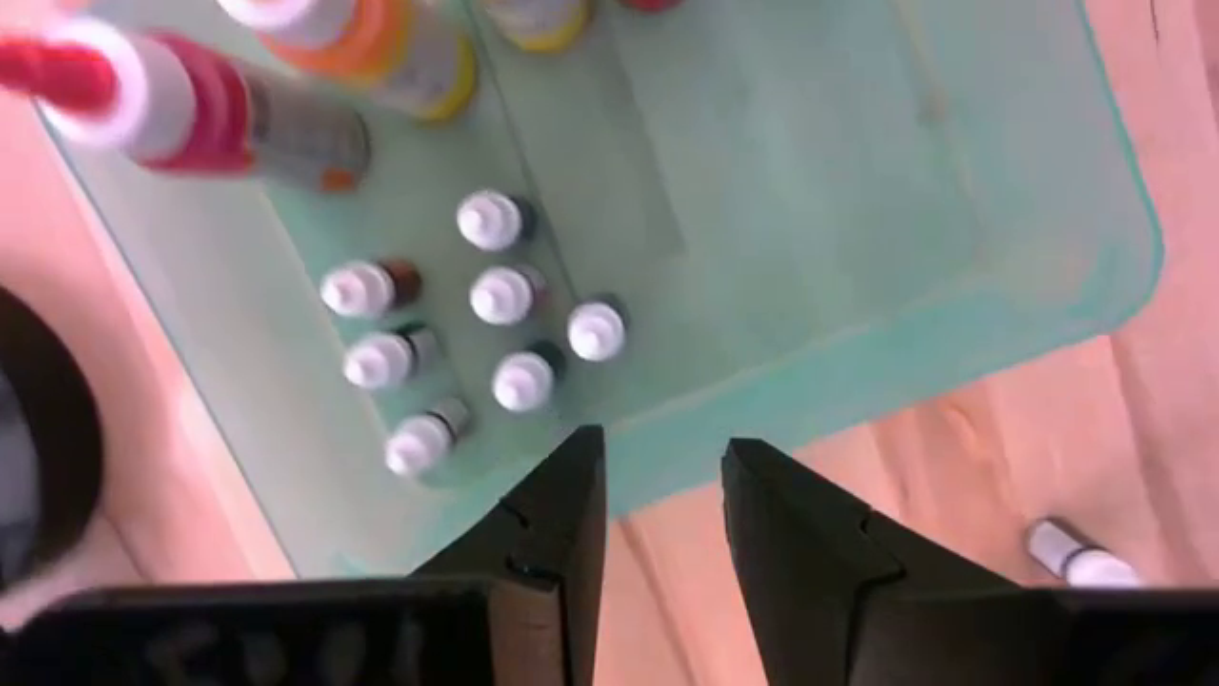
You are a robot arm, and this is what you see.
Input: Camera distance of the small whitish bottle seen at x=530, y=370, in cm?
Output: 20.1
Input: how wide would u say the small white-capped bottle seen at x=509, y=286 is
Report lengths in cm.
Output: 1.9
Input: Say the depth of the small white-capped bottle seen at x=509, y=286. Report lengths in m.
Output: 0.193
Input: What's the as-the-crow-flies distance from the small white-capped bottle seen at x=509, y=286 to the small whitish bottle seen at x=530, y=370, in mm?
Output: 28
